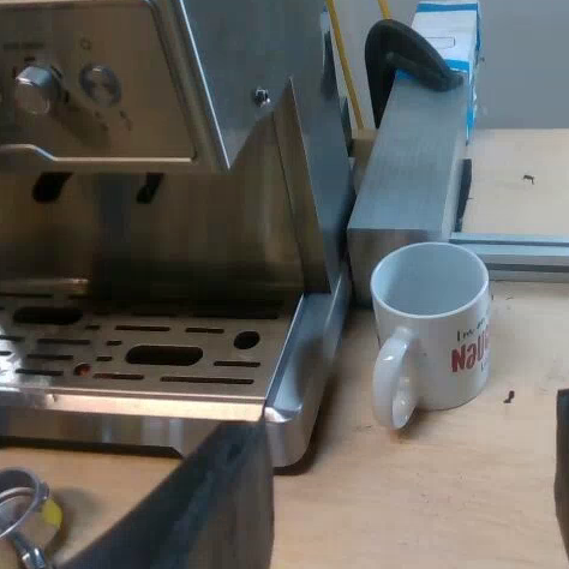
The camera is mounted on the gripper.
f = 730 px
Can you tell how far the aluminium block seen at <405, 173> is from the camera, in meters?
0.636 meters

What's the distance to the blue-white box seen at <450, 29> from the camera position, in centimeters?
87.8 centimeters

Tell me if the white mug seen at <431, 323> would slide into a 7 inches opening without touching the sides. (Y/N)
Y

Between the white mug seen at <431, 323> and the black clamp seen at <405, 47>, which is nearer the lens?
the white mug

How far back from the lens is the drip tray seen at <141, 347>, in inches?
21.0 inches

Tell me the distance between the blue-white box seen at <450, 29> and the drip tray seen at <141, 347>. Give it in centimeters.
55.4 centimeters

